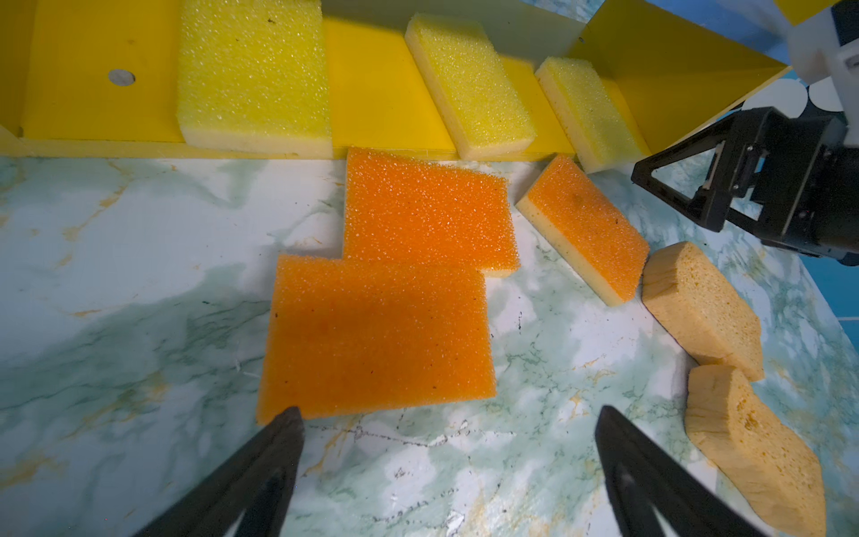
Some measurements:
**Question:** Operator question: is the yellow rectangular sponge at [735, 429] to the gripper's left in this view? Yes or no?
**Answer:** no

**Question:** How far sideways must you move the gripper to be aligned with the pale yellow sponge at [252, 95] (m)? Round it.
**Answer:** 0.10 m to the left

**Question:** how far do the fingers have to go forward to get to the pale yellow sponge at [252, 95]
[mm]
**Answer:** approx. 112 mm

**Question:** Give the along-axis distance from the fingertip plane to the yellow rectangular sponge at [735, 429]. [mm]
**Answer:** approx. 81 mm

